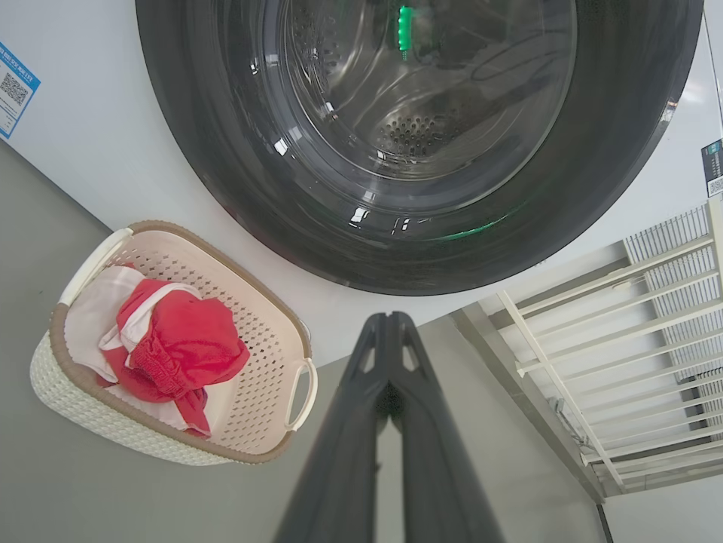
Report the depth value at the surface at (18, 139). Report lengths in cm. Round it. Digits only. 46
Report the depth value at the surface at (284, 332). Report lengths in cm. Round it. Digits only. 59
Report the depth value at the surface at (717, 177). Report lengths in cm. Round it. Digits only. 37
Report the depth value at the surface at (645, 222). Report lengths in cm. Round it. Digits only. 42
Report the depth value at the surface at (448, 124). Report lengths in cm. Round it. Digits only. 42
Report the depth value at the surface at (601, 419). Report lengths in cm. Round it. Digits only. 212
